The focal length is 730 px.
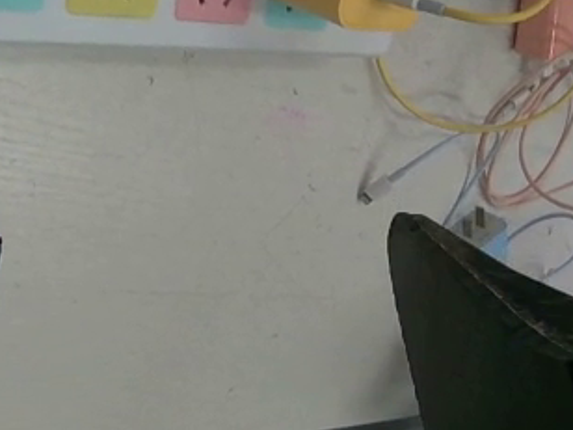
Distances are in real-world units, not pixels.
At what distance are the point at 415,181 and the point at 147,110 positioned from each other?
197 mm

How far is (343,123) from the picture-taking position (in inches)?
14.93

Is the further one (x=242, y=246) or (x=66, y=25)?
(x=242, y=246)

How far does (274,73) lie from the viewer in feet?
1.096

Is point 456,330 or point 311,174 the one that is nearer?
point 456,330

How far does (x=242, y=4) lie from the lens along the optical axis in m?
0.270

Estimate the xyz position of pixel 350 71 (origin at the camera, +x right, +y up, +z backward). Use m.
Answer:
(0.032, 0.072, -0.367)

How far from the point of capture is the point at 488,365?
0.335 feet

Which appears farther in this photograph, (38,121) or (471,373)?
(38,121)

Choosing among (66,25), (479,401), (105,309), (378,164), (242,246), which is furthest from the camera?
(378,164)

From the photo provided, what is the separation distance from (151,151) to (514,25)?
0.254 meters

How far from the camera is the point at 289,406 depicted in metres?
0.446

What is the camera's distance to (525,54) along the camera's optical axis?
0.464 meters

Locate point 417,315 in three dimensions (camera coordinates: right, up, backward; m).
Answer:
(0.023, -0.018, -0.135)

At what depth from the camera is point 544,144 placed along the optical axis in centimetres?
52.3

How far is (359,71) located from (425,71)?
5.2 cm

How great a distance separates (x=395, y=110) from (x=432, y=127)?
3.8 cm

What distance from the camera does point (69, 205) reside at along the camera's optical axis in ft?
0.955

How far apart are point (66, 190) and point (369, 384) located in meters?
0.278

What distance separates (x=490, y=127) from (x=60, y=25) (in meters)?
0.292

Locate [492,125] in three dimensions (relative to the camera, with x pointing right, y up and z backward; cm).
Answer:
(12.3, 5.4, -45.0)

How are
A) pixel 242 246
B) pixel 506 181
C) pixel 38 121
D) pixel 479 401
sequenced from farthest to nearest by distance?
1. pixel 506 181
2. pixel 242 246
3. pixel 38 121
4. pixel 479 401

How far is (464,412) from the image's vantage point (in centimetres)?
11.2
